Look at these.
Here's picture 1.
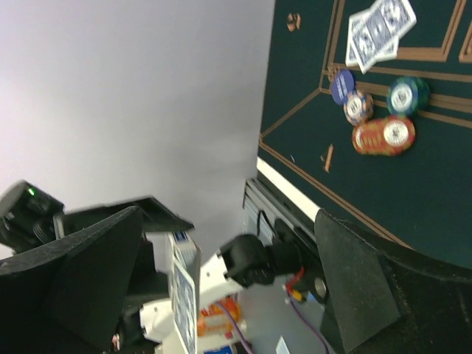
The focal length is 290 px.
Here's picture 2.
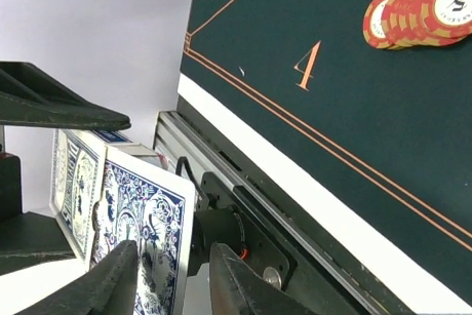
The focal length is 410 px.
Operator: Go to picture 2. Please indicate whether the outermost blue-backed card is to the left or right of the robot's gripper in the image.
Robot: left
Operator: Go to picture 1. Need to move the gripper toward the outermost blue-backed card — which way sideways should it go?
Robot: right
